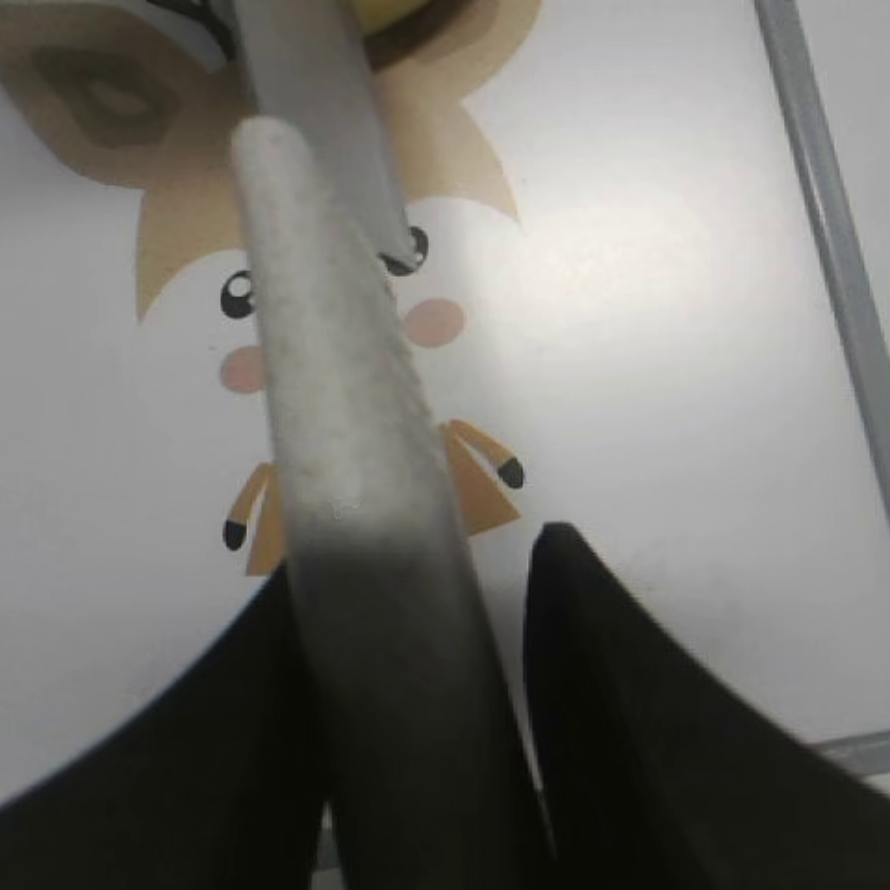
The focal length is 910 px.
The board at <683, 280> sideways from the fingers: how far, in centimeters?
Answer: Right by 5.5 cm
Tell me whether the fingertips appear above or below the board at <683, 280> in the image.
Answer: Below
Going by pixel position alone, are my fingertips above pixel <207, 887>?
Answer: Yes
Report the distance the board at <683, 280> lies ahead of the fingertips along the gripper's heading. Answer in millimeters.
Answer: 90 mm
